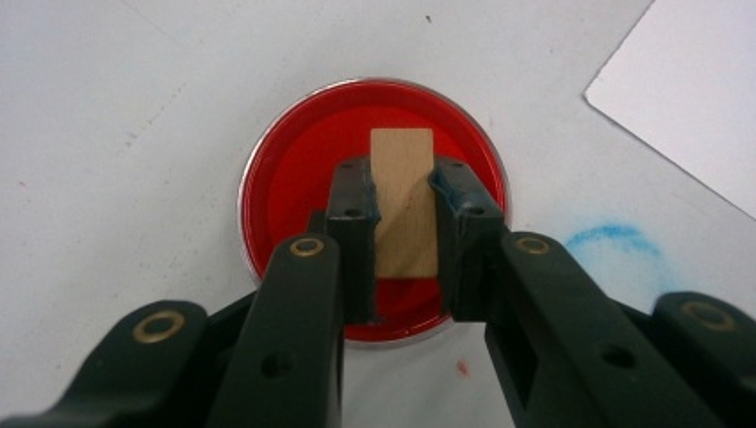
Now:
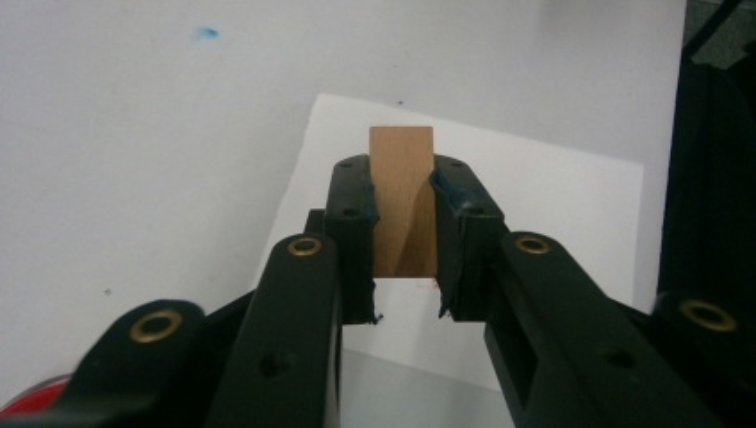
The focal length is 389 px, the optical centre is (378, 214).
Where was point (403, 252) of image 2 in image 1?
moved
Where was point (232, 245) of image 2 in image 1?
[587, 19]
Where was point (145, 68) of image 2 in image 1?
out of view
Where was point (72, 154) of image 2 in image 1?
out of view
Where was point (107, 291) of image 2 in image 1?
[428, 17]
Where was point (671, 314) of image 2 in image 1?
on the gripper
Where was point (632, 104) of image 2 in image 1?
out of view
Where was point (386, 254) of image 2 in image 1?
moved
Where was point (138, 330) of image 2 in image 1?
on the gripper
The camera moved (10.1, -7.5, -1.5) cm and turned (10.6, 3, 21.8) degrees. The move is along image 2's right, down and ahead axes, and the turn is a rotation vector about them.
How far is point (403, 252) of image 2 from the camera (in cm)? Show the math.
In image 1: it moved, so can't triangulate
Estimated depth ≈ 10.3 cm
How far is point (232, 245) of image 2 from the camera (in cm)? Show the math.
In image 1: (587, 19)
Lens distortion: small
With the camera's turn undone = (587, 19) rotated by (-10.6, -3, -21.8) degrees = (481, 52)
Parallax in x = 481 - 232 = 249 px
Pixels from centre = 481 - 378 = 103 px
Depth = (focal length × move right - pixels from centre × move ahead) / parallax = (389 × 10.1 - 103 × (-1.5)) / 249 = (3928.9 - (-154.5)) / 249 = 4083.4 / 249 = 16.4 cm
